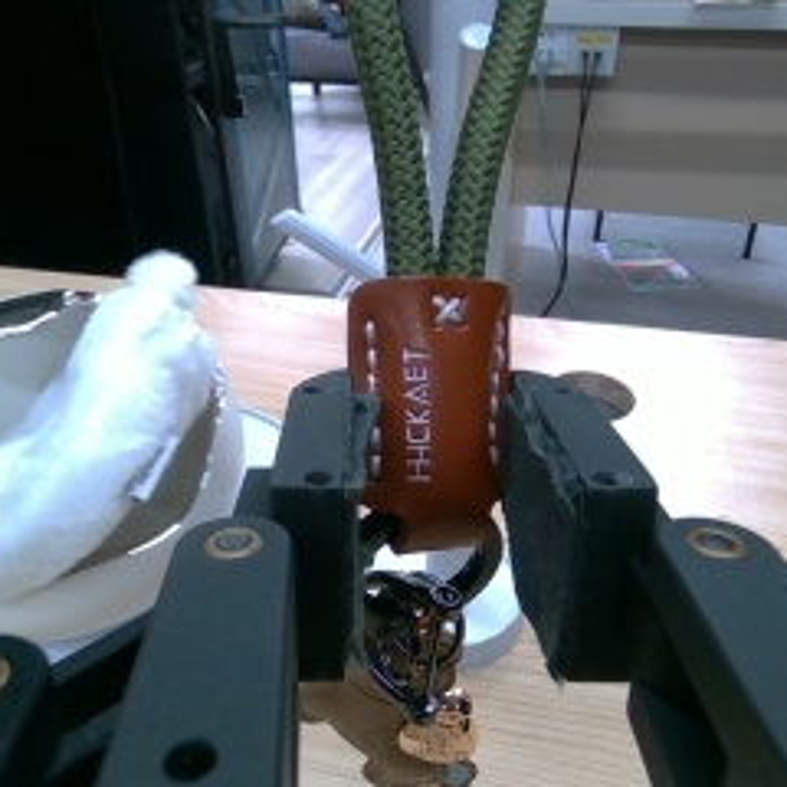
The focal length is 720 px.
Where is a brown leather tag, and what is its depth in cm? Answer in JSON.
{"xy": [427, 322], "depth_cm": 9.0}
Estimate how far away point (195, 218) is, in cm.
146.5
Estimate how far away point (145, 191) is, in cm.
134.6
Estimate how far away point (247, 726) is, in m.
0.049
